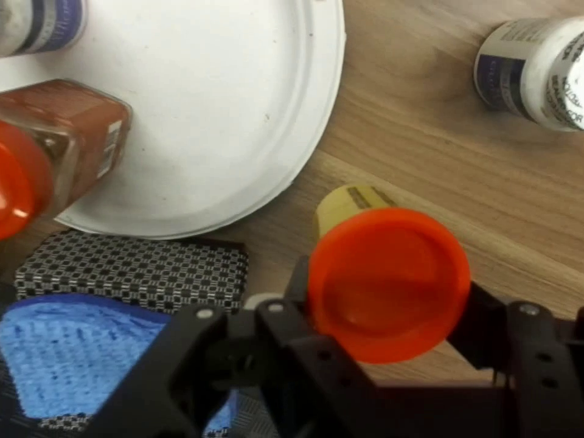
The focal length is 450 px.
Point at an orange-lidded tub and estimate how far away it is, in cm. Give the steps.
Location: (389, 282)
Endpoints: (308, 286), (470, 286)
Apparent size = 470 - 308 = 162 px
Actual size ~ 5.0 cm
Depth = focal length * actual size / apparent size = 450 * 5.0 / 162 = 13.9 cm
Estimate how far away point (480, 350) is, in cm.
13.1
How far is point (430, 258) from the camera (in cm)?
13.6
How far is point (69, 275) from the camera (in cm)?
22.6
